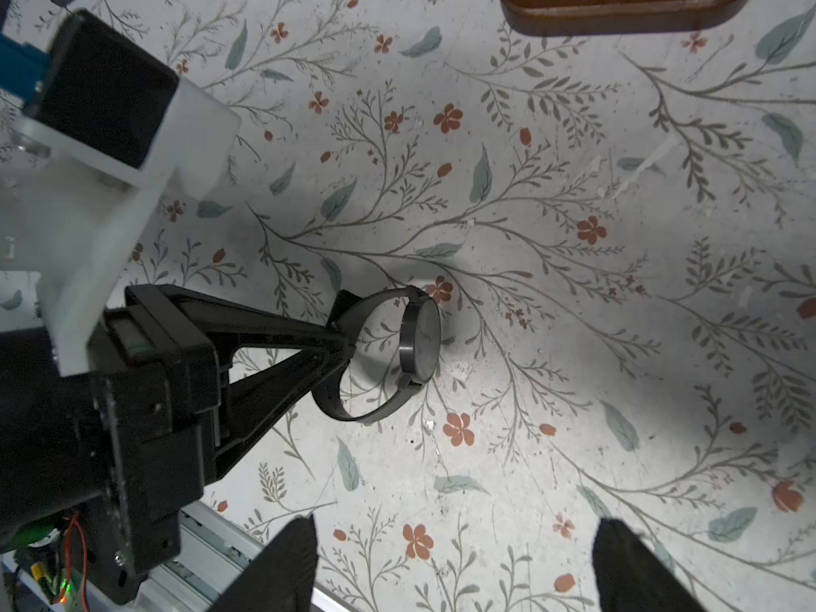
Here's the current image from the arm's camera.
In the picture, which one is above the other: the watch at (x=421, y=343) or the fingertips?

the watch at (x=421, y=343)

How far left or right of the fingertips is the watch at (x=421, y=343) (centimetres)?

left 2.0 cm

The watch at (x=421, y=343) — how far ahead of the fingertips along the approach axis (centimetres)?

10.8 cm

